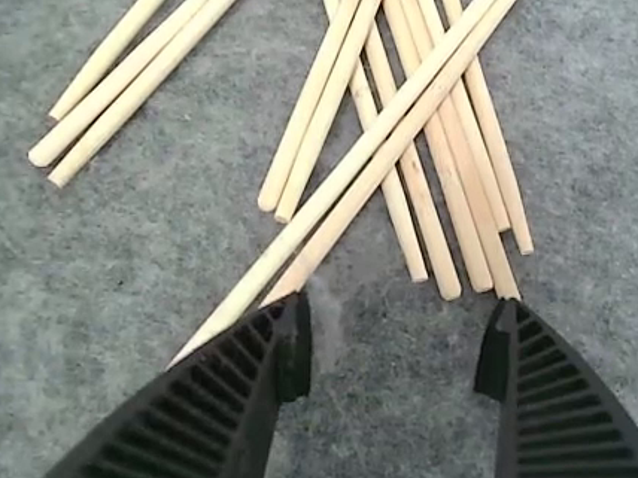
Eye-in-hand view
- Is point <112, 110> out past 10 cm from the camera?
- yes
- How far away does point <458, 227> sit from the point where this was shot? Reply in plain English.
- The picture puts point <458, 227> at a depth of 18 cm.
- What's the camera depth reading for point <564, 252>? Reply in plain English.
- The z-distance from the camera to point <564, 252> is 19 cm.
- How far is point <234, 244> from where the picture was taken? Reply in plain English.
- Seen from the camera, point <234, 244> lies at a depth of 18 cm.
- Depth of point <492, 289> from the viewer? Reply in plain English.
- Point <492, 289> lies at roughly 18 cm from the camera.
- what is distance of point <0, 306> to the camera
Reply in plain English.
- In camera coordinates, point <0, 306> has a depth of 17 cm.
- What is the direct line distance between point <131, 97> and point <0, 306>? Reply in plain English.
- The vector from point <131, 97> to point <0, 306> has a length of 6 cm.
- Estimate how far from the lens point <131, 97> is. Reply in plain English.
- Point <131, 97> lies at roughly 19 cm from the camera.
